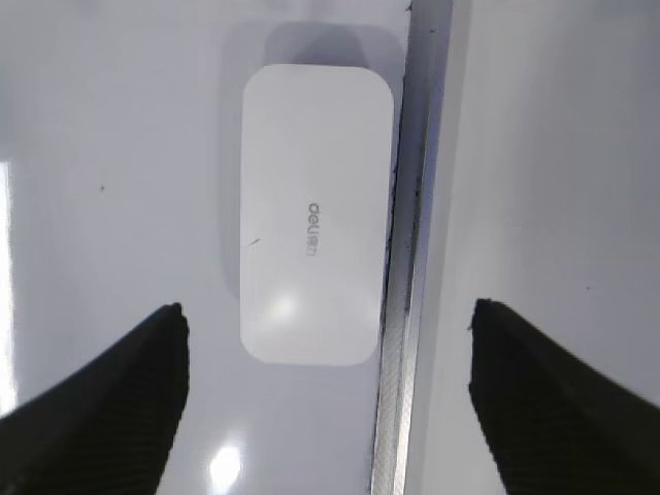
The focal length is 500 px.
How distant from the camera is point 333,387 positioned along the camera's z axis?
0.262 m

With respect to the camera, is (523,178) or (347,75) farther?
(523,178)

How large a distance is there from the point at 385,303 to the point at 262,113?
110 mm

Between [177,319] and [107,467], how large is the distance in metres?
0.035

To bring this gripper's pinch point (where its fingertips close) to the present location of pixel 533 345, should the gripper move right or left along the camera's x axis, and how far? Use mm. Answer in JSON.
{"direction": "right", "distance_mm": 38}

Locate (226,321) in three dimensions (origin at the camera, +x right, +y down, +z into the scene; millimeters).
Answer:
(-53, 47, 255)

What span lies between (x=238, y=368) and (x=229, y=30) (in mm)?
164

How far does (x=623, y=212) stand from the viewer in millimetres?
246

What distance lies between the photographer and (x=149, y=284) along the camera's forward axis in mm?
253

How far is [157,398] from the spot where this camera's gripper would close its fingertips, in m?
0.040

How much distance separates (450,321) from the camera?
257 mm

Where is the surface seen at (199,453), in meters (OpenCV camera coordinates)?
(-0.070, 0.119, 0.270)

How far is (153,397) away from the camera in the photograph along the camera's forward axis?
9.9 centimetres

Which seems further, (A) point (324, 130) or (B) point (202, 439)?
(B) point (202, 439)

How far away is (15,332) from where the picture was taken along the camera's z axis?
0.258 meters

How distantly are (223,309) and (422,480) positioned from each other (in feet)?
0.466

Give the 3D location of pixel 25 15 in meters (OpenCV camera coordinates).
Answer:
(-0.139, -0.096, 0.230)

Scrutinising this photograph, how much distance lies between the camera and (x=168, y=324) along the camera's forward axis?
4.18 inches

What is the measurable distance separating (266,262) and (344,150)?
5.9 centimetres

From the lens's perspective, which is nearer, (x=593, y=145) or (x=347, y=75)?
(x=347, y=75)

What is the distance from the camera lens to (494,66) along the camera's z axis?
0.767ft

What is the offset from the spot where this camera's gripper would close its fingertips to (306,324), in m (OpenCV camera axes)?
(-0.010, 0.018, 0.106)

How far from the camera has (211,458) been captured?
0.888ft

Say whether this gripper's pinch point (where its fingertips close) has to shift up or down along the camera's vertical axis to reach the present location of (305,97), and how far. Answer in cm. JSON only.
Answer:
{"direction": "up", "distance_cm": 8.0}

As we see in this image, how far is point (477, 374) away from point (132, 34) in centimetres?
20.8
